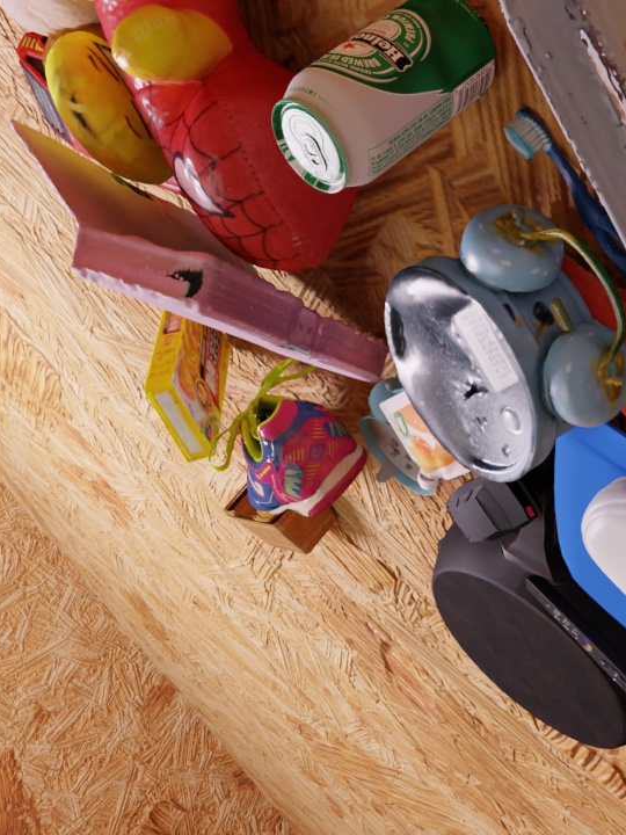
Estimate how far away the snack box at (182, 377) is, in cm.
85.4
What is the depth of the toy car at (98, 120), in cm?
71.5
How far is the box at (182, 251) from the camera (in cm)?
65.4
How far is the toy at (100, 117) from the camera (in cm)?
61.0
